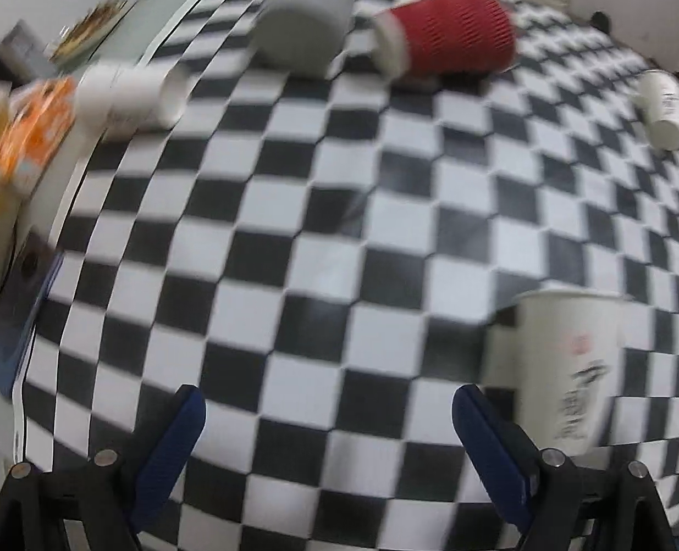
Prompt: How distant is the red ribbed cup at (445, 38) from the spot at (282, 39)? Measure in cm. Format: JSON
Response: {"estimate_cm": 14.5}

Prompt: Please identify which of the spot at (579, 108) and the grey cup at (304, 27) is nearest the camera. Format: JSON
Response: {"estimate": "grey cup at (304, 27)"}

